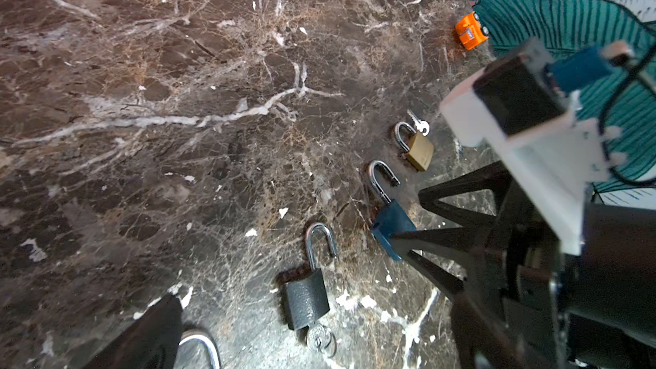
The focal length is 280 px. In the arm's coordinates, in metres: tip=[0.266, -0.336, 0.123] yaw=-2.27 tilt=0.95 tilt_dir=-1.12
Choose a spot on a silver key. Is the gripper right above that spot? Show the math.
Silver key: at (420, 125)
Where the gripper would land: (227, 289)
Offset right in the image: about 0.196 m
Offset up in the image: about 0.151 m
Image right, in the arm's axes = (cos(yaw), sin(yaw)) = (cos(-2.27), sin(-2.27)) = (-0.644, -0.765)
Image up, in the arm's axes = (-sin(yaw), cos(yaw)) = (0.765, -0.644)
Move = offset right * image right + offset up * image up = 0.196 * (-0.644, -0.765) + 0.151 * (0.765, -0.644) = (-0.011, -0.247) m
Goal = tip + move = (0.266, -0.336) + (-0.011, -0.247) = (0.255, -0.583) m
Distance to move = sqrt((-0.011)^2 + (-0.247)^2) = 0.247 m
Lined up (within 0.02 m)? 0.247 >= 0.02, so no
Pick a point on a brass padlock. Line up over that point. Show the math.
Brass padlock: at (417, 149)
Where the gripper would land: (227, 289)
Offset right in the image: about 0.181 m
Offset up in the image: about 0.118 m
Image right, in the arm's axes = (cos(yaw), sin(yaw)) = (cos(-2.27), sin(-2.27)) = (-0.644, -0.765)
Image up, in the arm's axes = (-sin(yaw), cos(yaw)) = (0.765, -0.644)
Move = offset right * image right + offset up * image up = 0.181 * (-0.644, -0.765) + 0.118 * (0.765, -0.644) = (-0.026, -0.214) m
Goal = tip + move = (0.266, -0.336) + (-0.026, -0.214) = (0.240, -0.550) m
Distance to move = sqrt((-0.026)^2 + (-0.214)^2) = 0.216 m
Lined up already (within 0.02 m)? 0.216 >= 0.02, so no
